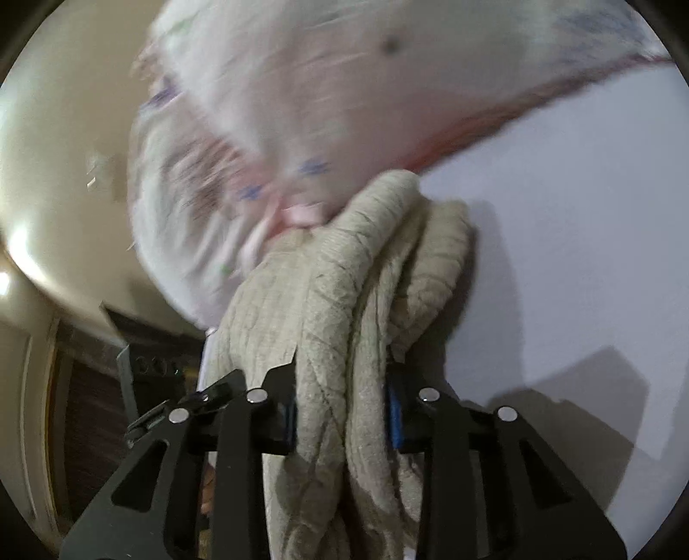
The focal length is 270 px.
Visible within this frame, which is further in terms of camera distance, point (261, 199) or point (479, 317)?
point (261, 199)

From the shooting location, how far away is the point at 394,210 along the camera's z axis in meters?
0.120

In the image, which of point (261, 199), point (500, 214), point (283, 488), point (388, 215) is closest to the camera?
point (283, 488)

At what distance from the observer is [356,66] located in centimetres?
12.5

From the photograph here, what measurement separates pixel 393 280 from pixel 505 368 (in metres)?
0.076

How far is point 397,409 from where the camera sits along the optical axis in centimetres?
7.7

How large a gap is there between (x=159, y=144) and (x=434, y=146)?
1.129 feet

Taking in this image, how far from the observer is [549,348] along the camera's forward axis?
0.097 meters

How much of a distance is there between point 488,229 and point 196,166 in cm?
32.9

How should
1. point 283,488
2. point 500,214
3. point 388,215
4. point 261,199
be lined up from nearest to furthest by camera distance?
point 283,488 < point 388,215 < point 500,214 < point 261,199

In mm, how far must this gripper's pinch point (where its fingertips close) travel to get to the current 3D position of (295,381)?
44

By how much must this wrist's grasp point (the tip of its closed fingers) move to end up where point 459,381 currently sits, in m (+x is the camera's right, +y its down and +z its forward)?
(0.064, 0.020, 0.002)

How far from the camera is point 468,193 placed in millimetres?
173

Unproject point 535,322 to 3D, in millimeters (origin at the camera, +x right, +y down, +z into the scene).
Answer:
(98, 20, 108)

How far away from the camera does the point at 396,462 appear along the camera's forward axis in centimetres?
8.0

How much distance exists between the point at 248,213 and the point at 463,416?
0.320 metres

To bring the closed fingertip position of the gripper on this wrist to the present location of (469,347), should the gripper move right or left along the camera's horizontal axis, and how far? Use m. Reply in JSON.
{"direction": "right", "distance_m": 0.070}

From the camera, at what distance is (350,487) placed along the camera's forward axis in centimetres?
7.7

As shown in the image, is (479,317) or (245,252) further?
(245,252)

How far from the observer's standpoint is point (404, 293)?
0.121 m

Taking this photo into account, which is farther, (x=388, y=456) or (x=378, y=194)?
(x=378, y=194)

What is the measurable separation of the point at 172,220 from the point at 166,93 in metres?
0.198

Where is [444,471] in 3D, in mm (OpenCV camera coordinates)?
(25, 46, 49)

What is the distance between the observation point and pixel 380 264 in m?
0.117

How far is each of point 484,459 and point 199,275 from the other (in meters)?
0.464

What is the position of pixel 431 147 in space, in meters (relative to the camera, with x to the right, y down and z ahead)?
(0.068, -0.105, 0.180)

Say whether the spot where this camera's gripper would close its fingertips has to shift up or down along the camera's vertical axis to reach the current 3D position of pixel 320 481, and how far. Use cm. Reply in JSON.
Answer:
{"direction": "down", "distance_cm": 3.3}
